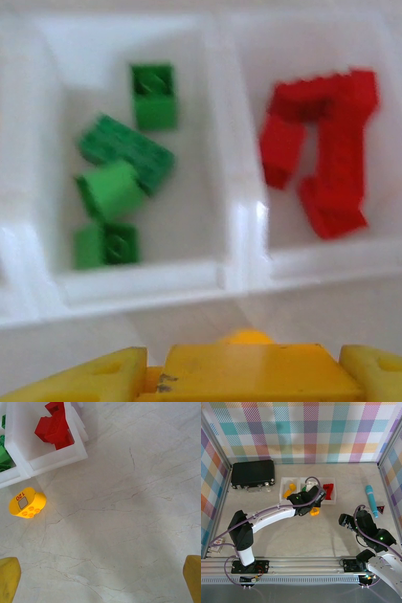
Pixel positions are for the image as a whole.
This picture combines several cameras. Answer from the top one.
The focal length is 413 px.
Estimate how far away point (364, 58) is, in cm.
30.1
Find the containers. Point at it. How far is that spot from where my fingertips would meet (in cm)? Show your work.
Where the fingertips would meet: pixel (246, 371), depth ≈ 9.3 cm
Containers: pixel (239, 231), depth ≈ 23.0 cm
Ahead = object depth - fingertip depth = 23.0 - 9.3 = 13.7 cm
Right of the fingertips ≈ -0.3 cm
Down from the fingertips ≈ -2.7 cm
Straight-line distance = √(ahead² + right² + down²) = √(13.7² + (-0.3)² + (-2.7)²) = 14.0 cm
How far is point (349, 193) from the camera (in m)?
0.271
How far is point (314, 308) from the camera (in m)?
0.288
